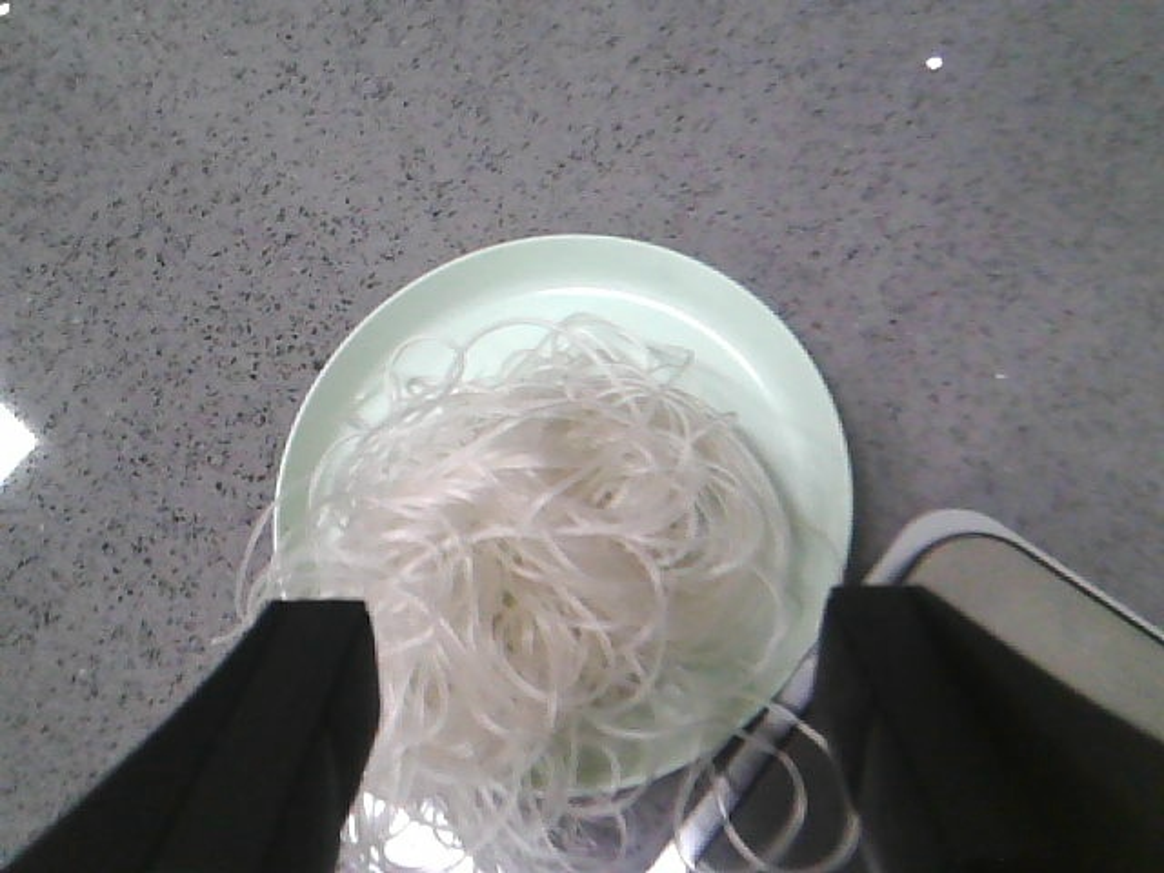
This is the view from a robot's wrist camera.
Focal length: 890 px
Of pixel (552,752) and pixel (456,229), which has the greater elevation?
pixel (552,752)

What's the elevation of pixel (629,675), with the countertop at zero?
3.2 centimetres

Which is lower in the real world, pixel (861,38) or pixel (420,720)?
pixel (861,38)

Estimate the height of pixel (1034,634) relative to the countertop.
3.7 centimetres

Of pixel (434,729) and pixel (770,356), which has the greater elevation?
pixel (434,729)

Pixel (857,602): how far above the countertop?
18.9 centimetres

